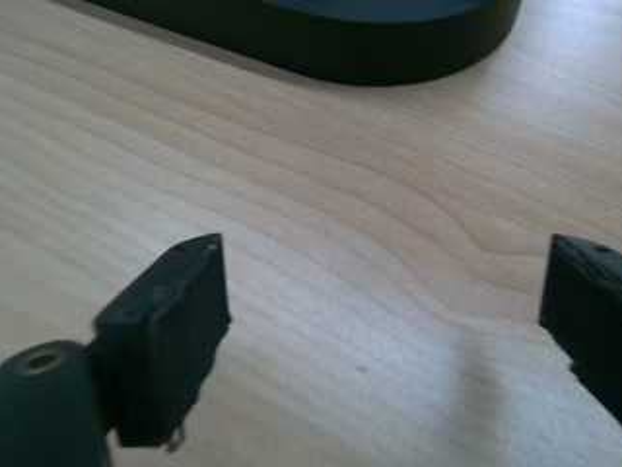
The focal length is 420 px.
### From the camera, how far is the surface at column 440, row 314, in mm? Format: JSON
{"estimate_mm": 127}

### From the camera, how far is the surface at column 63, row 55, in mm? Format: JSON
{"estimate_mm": 196}

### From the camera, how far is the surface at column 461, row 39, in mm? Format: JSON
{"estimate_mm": 166}

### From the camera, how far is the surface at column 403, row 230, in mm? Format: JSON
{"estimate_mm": 142}

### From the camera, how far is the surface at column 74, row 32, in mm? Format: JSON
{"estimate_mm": 204}

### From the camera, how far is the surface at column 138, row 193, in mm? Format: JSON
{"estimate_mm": 156}

